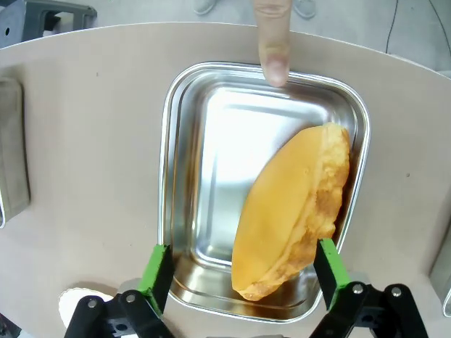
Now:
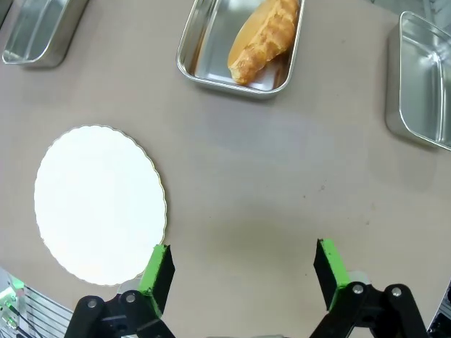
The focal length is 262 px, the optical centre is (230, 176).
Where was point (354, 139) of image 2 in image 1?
hidden
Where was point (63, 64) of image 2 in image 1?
[33, 204]
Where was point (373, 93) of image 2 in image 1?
[427, 245]
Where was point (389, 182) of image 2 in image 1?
hidden
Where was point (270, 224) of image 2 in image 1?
out of view
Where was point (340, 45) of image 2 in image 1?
[401, 185]
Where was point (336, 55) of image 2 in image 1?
[391, 204]
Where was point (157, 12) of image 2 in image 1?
[116, 143]
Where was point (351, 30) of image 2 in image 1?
[423, 153]
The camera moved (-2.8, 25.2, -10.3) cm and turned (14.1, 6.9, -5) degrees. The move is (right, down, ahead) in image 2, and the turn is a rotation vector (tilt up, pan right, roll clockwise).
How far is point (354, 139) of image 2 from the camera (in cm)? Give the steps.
Match in image 1: hidden, so can't triangulate
Depth ~ 31.2 cm
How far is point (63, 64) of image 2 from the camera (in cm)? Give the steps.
Match in image 1: (33, 204)
Lens distortion: too large to triangulate
Depth ~ 32.9 cm
